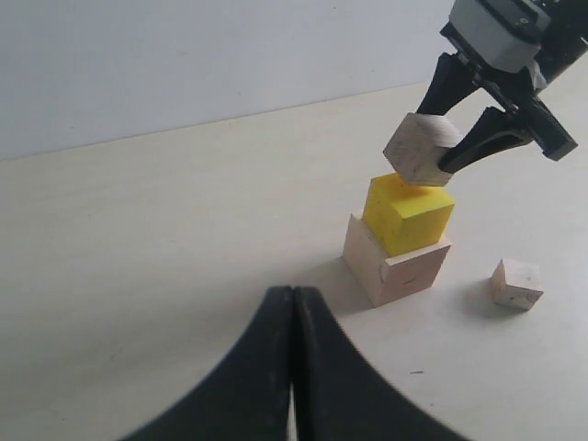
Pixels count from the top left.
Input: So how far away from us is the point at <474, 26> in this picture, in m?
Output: 0.32 m
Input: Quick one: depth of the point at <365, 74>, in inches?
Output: 32 in
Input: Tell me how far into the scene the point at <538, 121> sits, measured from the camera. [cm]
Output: 33 cm
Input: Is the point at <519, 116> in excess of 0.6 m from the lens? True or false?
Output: false
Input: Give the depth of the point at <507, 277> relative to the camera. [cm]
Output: 50 cm
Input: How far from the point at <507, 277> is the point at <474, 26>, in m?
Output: 0.30 m
